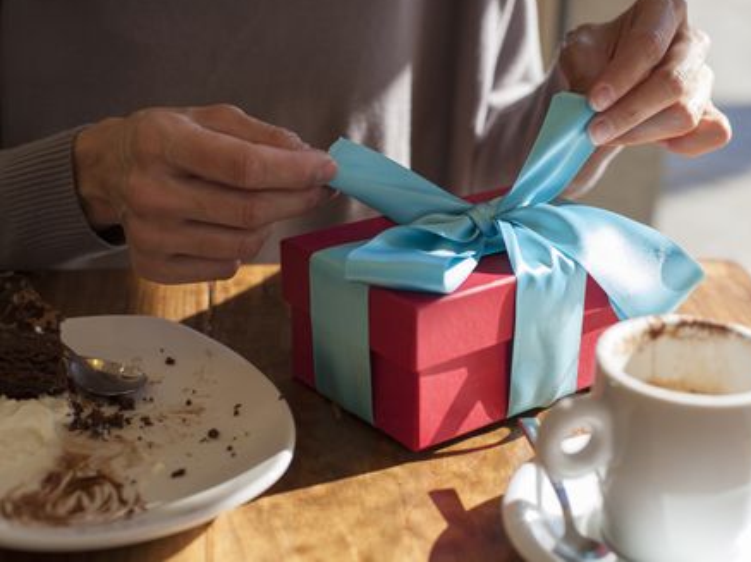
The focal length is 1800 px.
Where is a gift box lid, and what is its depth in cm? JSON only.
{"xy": [427, 313], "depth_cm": 80.2}
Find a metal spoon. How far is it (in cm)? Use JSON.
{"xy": [103, 375], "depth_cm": 85.7}
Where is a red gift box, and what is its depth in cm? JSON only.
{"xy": [430, 341], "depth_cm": 80.9}
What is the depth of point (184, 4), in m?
1.110
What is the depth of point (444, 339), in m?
0.814
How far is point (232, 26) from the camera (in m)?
1.125
